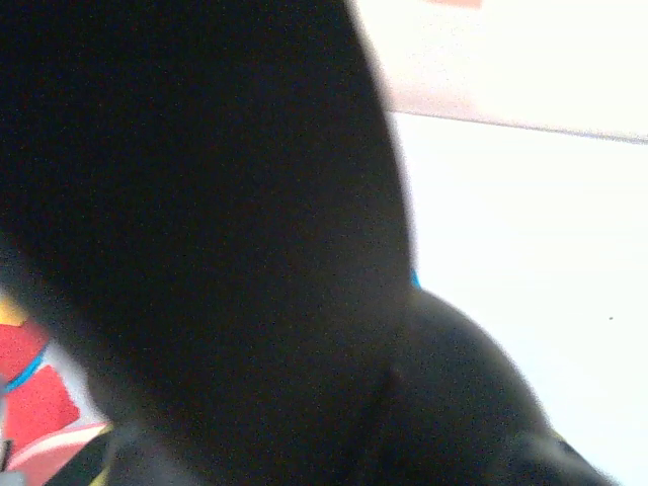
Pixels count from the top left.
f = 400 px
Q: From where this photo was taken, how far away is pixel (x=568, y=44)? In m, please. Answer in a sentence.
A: From the lens, pixel (x=568, y=44) is about 0.388 metres away.
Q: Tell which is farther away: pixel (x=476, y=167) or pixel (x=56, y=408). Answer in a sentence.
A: Between pixel (x=476, y=167) and pixel (x=56, y=408), the object deeper in the scene is pixel (x=476, y=167).
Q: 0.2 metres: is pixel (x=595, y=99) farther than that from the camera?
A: Yes.
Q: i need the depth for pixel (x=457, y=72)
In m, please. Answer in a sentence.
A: The camera is separated from pixel (x=457, y=72) by 0.438 metres.
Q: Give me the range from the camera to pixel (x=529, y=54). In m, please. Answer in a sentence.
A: From the lens, pixel (x=529, y=54) is about 0.405 metres away.
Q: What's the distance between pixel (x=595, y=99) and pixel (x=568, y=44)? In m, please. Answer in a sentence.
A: In the real scene, pixel (x=595, y=99) and pixel (x=568, y=44) are separated by 0.074 metres, point to point.
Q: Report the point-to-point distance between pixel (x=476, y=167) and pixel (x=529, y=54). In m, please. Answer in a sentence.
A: Going straight from pixel (x=476, y=167) to pixel (x=529, y=54) covers 0.127 metres.
